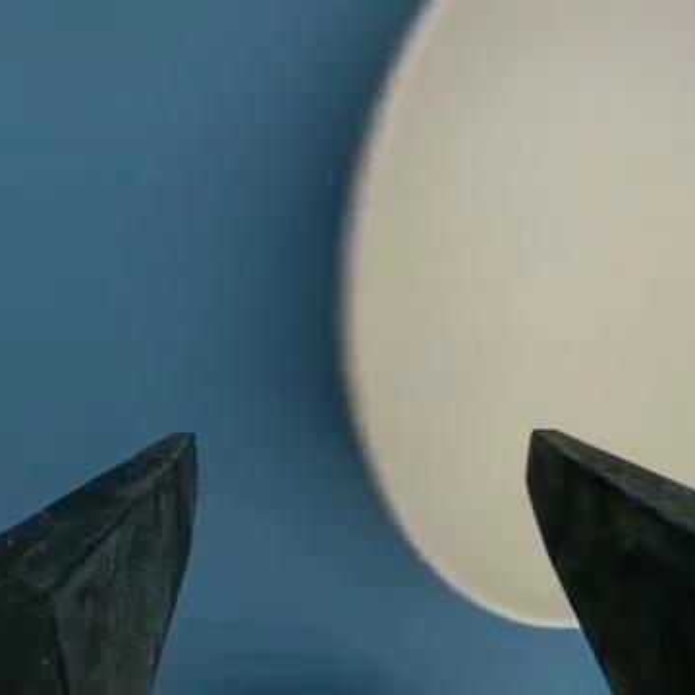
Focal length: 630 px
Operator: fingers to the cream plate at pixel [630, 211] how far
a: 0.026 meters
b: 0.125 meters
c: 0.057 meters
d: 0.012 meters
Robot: b
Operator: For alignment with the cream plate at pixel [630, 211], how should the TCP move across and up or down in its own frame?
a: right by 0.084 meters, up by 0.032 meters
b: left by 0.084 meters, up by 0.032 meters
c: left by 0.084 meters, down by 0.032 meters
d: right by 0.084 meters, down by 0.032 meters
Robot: a
